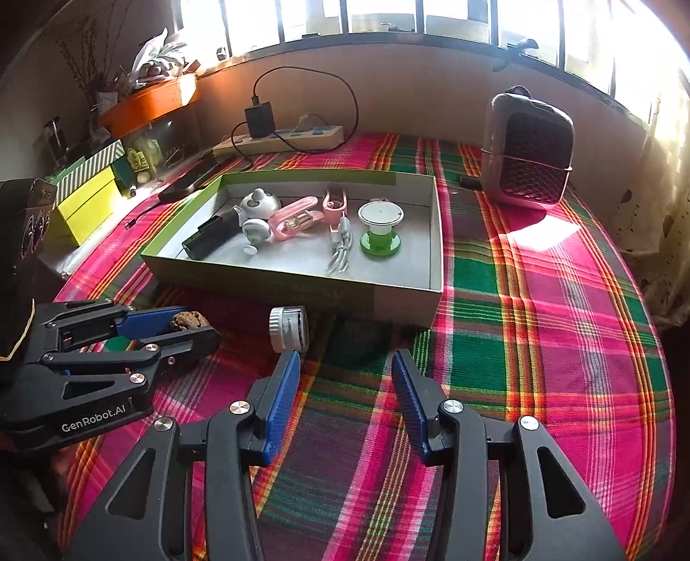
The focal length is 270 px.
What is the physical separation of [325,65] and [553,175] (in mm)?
444

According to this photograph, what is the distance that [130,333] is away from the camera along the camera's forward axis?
0.130m

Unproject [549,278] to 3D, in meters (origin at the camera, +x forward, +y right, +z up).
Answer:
(0.180, 0.180, 0.010)

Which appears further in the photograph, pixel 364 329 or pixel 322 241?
pixel 322 241

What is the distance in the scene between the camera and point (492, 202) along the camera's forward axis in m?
0.264

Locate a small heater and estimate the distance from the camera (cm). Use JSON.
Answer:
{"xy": [528, 150], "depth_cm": 19.9}

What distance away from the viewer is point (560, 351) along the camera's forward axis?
0.445ft

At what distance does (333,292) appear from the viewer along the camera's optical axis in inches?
6.08

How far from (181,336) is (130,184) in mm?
596

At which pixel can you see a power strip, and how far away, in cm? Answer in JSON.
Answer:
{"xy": [277, 143], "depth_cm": 40.5}

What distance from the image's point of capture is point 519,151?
20.3cm

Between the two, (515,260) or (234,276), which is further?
(515,260)

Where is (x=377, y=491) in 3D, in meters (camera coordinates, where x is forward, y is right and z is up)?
(0.100, 0.017, -0.098)

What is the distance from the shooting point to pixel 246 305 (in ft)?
0.603

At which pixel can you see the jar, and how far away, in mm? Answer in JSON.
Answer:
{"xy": [287, 329], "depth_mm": 139}

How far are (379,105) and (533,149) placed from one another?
1.089ft

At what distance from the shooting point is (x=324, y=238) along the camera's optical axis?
0.226m

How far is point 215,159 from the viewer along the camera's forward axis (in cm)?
42.1

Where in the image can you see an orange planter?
(146, 106)

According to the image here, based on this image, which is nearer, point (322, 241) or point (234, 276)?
point (234, 276)

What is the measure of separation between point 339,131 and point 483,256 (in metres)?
0.344
